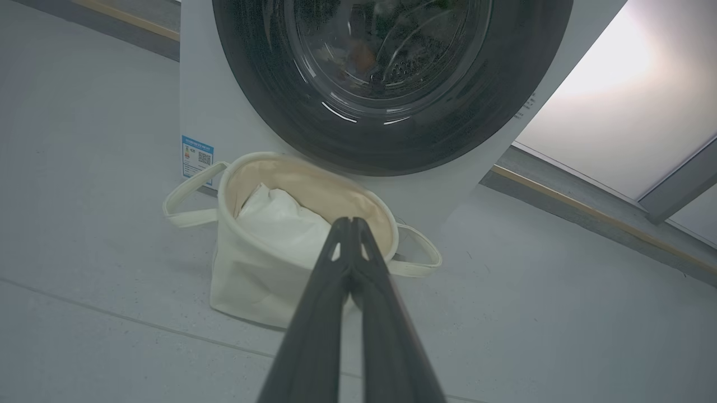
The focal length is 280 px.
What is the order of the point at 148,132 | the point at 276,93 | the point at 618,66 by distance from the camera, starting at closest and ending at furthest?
1. the point at 276,93
2. the point at 148,132
3. the point at 618,66

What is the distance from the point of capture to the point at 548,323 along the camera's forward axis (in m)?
0.76

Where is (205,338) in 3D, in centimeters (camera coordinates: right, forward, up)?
(-25.1, 45.9, -24.2)

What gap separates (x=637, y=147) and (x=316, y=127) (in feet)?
6.08

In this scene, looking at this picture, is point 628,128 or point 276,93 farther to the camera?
point 628,128

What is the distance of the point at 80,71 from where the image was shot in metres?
0.87

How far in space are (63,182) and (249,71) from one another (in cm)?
51.1

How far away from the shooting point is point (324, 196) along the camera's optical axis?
0.60 m

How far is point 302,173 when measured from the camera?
57.7cm

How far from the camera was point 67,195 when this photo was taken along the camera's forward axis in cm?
55.2

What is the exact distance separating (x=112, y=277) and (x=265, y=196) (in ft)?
0.98

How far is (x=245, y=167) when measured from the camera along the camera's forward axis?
1.678 feet

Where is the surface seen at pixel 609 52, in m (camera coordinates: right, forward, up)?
(1.131, 1.158, 0.636)

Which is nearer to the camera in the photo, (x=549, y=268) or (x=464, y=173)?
(x=464, y=173)

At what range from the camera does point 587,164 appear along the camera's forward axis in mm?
1534

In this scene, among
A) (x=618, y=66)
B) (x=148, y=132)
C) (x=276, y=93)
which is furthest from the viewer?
(x=618, y=66)

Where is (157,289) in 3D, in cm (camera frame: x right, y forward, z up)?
(-35.3, 48.7, -16.8)

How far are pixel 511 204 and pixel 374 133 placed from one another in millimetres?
955

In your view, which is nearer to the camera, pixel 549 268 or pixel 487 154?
pixel 487 154

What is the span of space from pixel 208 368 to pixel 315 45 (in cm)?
55.3

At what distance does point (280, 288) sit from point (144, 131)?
677mm

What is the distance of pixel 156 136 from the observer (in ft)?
2.53

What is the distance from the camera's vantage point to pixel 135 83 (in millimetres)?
921
